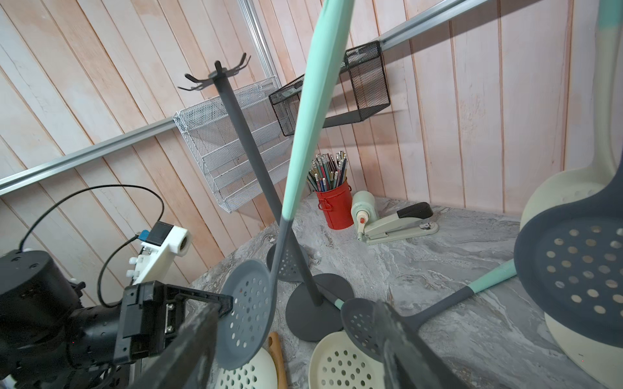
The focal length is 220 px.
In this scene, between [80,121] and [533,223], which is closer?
[533,223]

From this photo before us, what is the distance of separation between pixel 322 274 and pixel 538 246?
1.159 feet

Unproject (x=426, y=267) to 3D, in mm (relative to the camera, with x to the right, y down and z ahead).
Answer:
(238, 132, 406)

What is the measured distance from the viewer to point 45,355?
0.694 ft

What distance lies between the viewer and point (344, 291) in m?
0.425

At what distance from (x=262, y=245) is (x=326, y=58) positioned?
66.8 centimetres

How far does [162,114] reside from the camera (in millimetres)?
677

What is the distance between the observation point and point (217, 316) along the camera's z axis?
0.092 m

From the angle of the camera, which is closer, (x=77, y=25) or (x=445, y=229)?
(x=445, y=229)

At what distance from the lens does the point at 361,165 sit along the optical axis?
2.399ft

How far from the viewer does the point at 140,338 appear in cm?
22.5

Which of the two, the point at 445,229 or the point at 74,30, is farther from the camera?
the point at 74,30

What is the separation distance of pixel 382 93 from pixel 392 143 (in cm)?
13.4

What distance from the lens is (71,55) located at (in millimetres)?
562

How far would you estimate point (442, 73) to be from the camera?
0.452 metres

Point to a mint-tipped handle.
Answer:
[313, 100]

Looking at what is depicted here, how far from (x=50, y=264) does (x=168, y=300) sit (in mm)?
109

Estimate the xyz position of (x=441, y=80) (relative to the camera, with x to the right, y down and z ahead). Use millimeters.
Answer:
(300, -218, 458)
